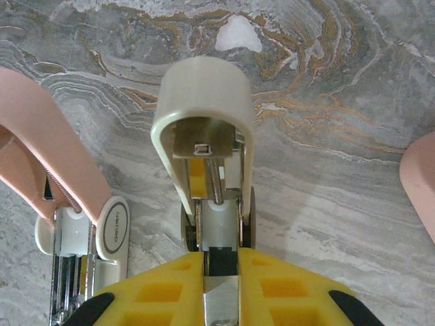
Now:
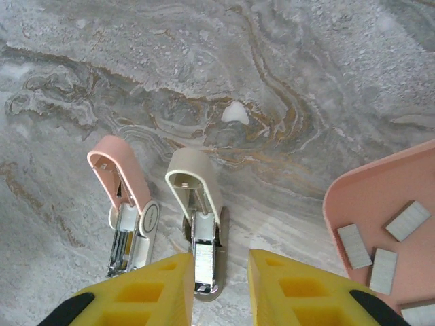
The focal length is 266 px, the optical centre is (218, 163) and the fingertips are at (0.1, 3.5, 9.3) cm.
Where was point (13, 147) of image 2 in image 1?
out of view
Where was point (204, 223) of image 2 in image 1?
[220, 219]
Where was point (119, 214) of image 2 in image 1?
[57, 228]
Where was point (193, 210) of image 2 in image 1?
[195, 199]
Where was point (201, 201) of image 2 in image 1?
[215, 179]
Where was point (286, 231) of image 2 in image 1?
[343, 218]
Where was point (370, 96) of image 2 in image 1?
out of view
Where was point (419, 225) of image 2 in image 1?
out of view
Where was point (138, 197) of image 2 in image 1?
[84, 194]
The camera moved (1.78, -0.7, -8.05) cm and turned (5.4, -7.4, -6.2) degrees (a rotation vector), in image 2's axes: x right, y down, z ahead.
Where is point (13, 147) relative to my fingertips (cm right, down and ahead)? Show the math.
Same point in image 1: out of view, so can't triangulate
Estimated depth: about 24.6 cm
Right of the camera: about -19.2 cm
Down from the camera: about -1.5 cm
Offset = (right, down, depth) - fingertips = (-19.2, -1.5, 24.6) - (0.1, 3.5, 9.3) = (-19.3, -5.0, 15.3) cm
Would the fingertips close on that exact spot? no
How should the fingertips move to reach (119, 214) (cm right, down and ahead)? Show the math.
Same point in image 1: (57, 228)
Lens distortion: small
Without the rotation = (57, 228) rotated by (-5.4, 7.4, 6.2) degrees = (91, 234)
Shift in x = 91 - 119 = -28 px
Pixels from centre = 91 - 218 = -127 px
Depth = (focal length * move right - pixels from centre * move ahead) / shift = (266 * 1.78 - (-127) * (-8.05)) / (-28) = (473.48 - 1022.35) / (-28) = -548.87 / (-28) = 19.6 cm
Right of the camera = (x - centre x) * depth / focal length = (119 - 218) * 19.6 / 266 = -7.3 cm
Down from the camera = (y - centre y) * depth / focal length = (214 - 163) * 19.6 / 266 = 3.8 cm
Offset = (right, down, depth) - fingertips = (-7.3, 3.8, 19.6) - (0.1, 3.5, 9.3) = (-7.4, 0.3, 10.3) cm
Would the fingertips close on that exact spot? no
